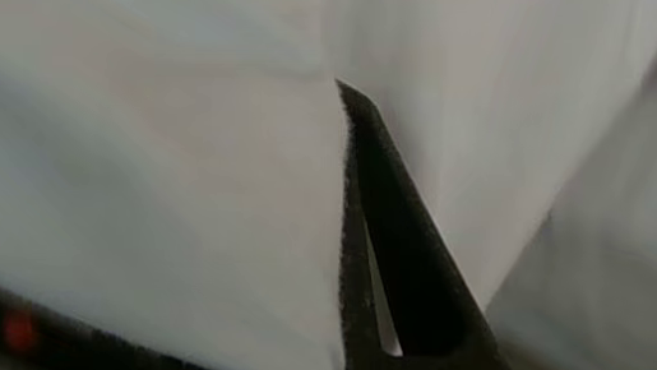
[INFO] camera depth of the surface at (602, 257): 37.2 centimeters
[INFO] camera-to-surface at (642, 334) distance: 40.1 centimeters
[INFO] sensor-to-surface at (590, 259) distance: 37.7 centimeters
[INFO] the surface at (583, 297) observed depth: 39.9 centimeters
